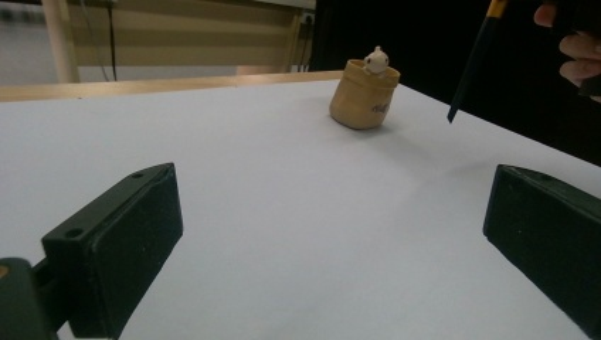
Query: Please determine whether the spot at (193, 65) is closer to the camera than the pot.
Result: no
Query: I'd like the distance from the camera to the spot at (546, 257). (Unit: centimeters)
Result: 7.4 centimetres
Query: The spot at (268, 286) and the spot at (475, 118): which is further from the camera?
Result: the spot at (475, 118)
